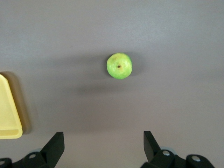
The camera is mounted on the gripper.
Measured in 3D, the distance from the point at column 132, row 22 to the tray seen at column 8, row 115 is 579 millimetres.
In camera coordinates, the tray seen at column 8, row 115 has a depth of 531 millimetres.
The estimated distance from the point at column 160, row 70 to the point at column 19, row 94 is 518 millimetres.
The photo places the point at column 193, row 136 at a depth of 513 millimetres.
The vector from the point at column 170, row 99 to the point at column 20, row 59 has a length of 542 millimetres.
